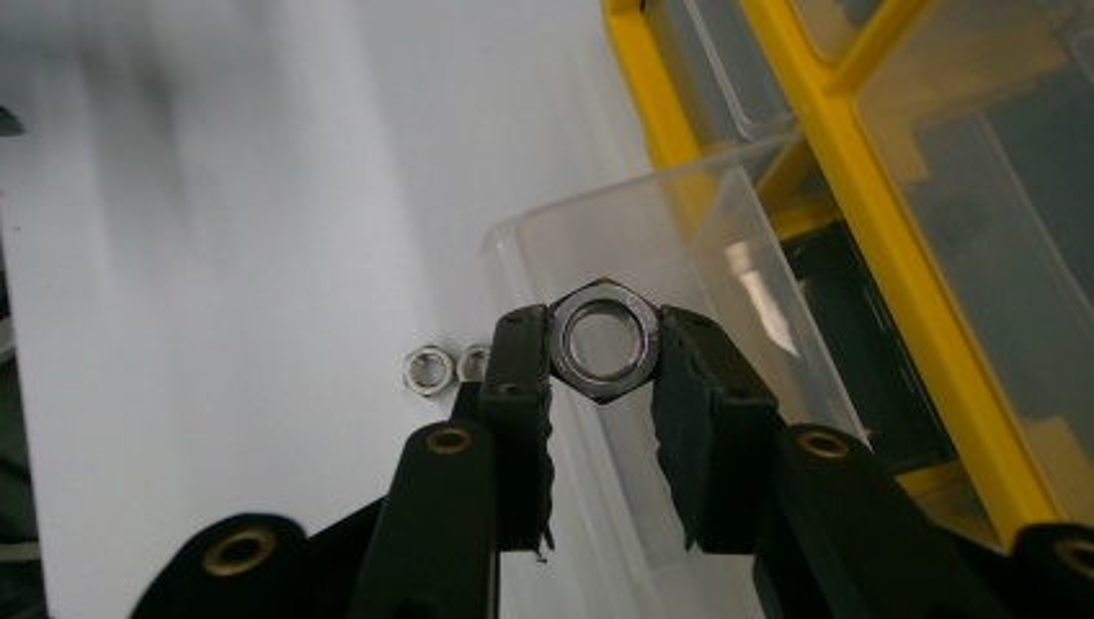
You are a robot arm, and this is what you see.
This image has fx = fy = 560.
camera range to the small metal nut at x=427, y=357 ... 9.9 in
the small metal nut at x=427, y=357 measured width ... 0.8 in
